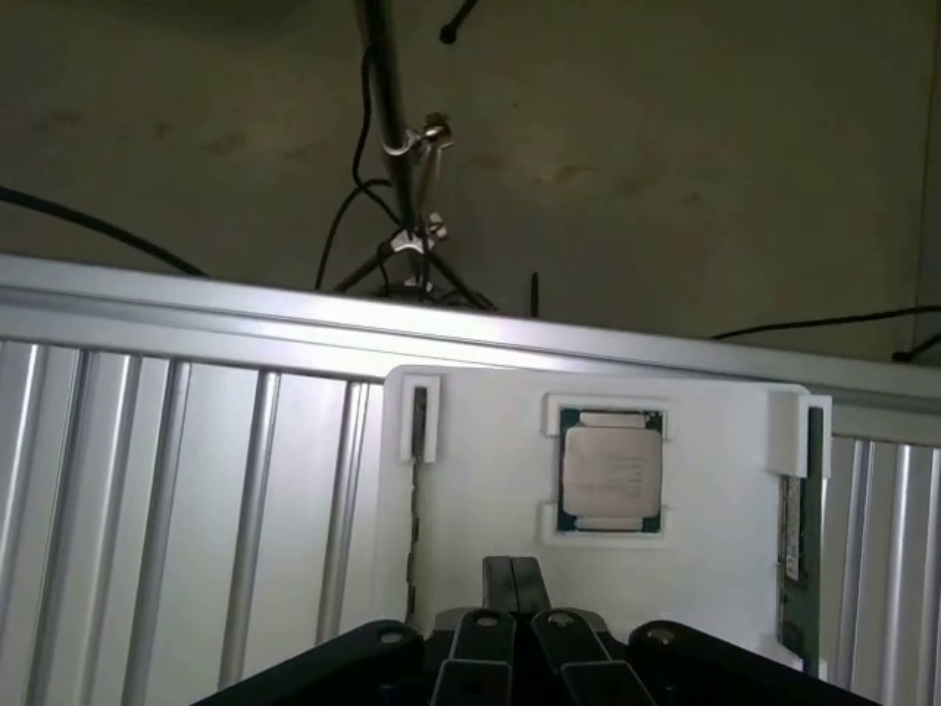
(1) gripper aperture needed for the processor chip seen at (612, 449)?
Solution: Approximately 1.7 in.
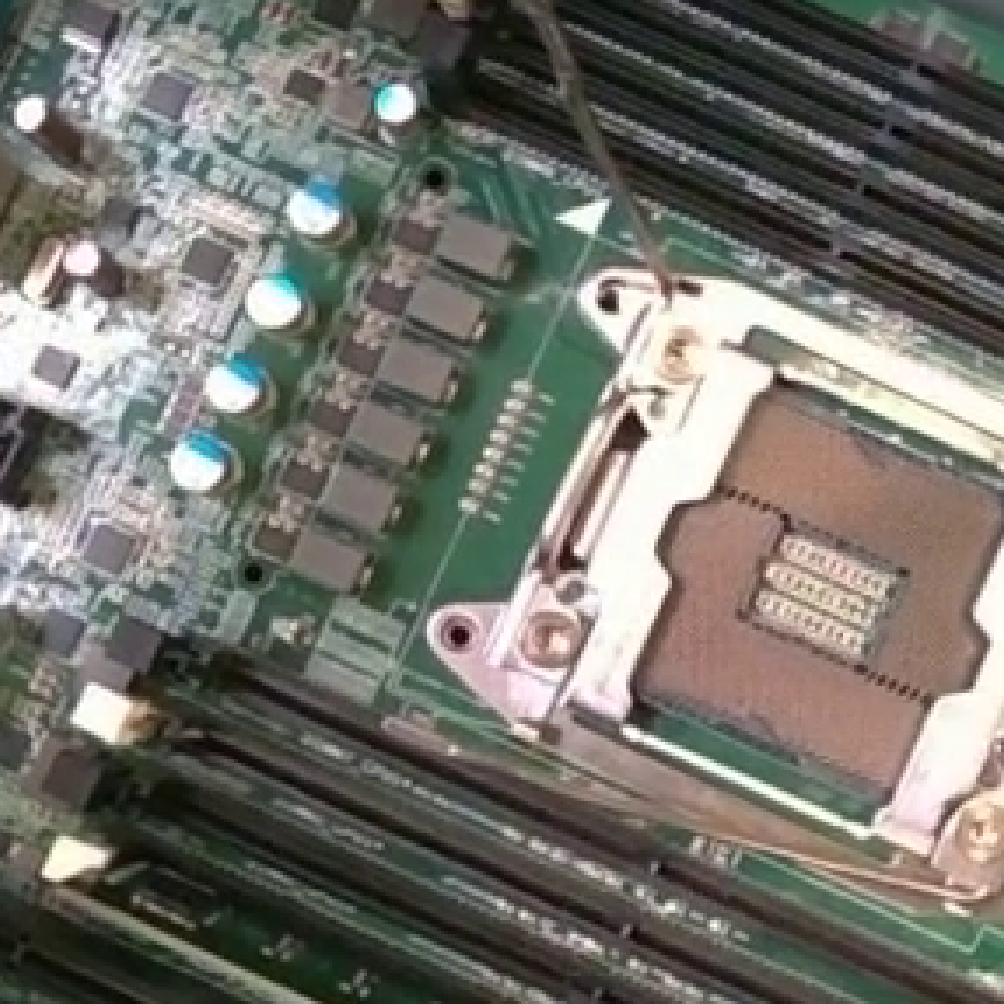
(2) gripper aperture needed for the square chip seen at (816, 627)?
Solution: Approximately 2.0 in.
